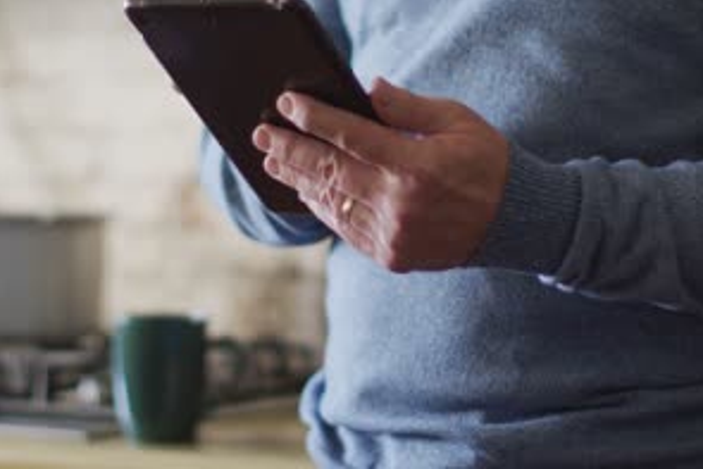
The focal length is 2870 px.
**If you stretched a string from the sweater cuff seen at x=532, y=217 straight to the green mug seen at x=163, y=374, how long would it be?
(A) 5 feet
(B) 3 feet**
B

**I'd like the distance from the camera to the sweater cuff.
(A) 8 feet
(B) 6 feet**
B

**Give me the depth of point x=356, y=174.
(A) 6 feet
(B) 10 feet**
A

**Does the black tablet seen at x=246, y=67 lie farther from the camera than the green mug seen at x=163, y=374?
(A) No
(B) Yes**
A

